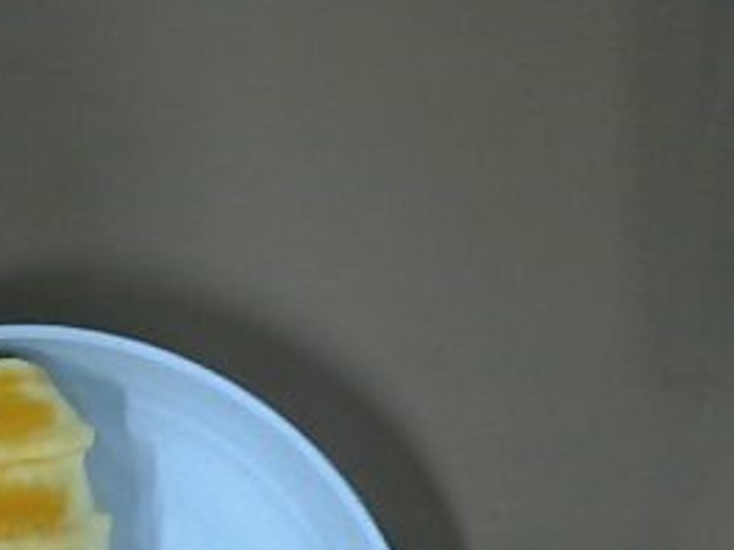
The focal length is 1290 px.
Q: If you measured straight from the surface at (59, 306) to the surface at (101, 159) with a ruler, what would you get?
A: ~40 mm
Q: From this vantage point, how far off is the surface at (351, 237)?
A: It's about 334 mm away.
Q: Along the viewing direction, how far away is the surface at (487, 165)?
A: I'd say 332 mm.
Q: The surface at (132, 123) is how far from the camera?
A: It's roughly 334 mm from the lens.
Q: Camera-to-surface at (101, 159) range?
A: Around 335 mm.
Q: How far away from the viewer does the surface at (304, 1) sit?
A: The camera is 332 mm from the surface at (304, 1).
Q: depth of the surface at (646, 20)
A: Maybe 329 mm.
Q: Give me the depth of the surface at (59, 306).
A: 337 mm or so.
